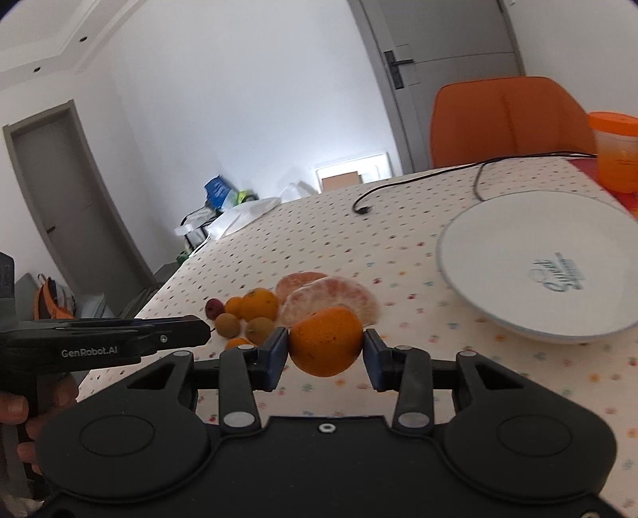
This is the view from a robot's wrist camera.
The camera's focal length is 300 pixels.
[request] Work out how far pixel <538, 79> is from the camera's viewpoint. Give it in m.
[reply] 0.527 m
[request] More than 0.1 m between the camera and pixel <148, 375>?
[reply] no
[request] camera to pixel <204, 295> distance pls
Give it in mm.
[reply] 390 mm
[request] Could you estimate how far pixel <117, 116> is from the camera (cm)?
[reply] 186.3 cm
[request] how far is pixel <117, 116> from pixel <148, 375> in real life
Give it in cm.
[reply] 284.0 cm
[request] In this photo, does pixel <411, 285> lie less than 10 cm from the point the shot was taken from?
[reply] no
